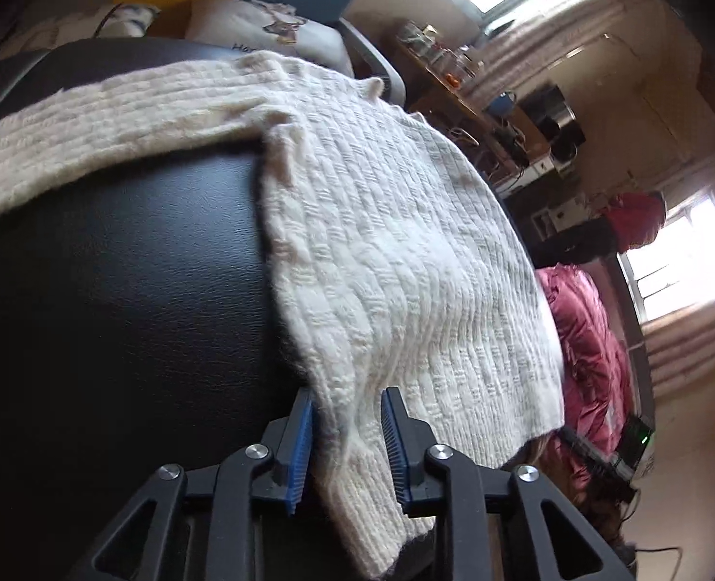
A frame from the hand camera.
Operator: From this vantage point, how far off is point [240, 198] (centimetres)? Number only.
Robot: 16.8
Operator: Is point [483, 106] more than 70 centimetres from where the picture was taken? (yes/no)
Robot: yes
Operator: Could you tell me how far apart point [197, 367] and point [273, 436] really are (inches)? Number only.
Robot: 2.3
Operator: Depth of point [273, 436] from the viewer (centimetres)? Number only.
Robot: 8.6
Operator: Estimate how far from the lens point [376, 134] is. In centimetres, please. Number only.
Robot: 28.3
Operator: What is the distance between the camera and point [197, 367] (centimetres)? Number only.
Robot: 11.8
